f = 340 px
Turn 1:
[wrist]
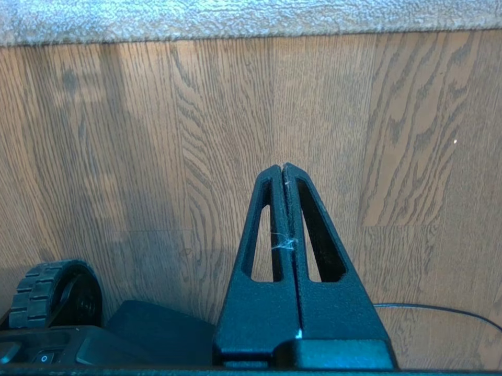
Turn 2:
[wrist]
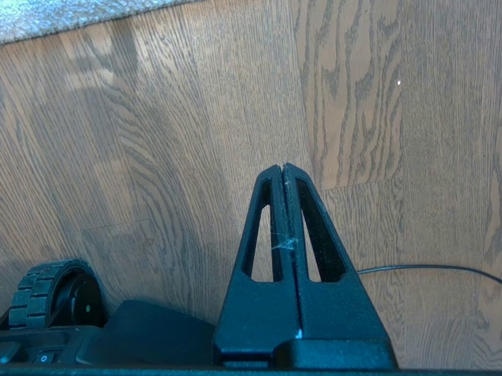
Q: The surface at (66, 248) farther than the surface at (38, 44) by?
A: ~4.8 inches
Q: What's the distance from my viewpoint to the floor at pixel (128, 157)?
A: ~18.6 inches
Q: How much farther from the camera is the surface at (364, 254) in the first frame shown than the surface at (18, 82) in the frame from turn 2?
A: 3.7 inches
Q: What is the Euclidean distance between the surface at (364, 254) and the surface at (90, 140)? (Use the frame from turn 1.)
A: ~17.3 inches
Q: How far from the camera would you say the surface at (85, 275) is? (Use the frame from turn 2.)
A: ~20.7 inches
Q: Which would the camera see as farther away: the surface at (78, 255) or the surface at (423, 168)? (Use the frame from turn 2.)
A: the surface at (78, 255)
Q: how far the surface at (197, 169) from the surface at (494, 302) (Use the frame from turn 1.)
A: ~21.6 inches
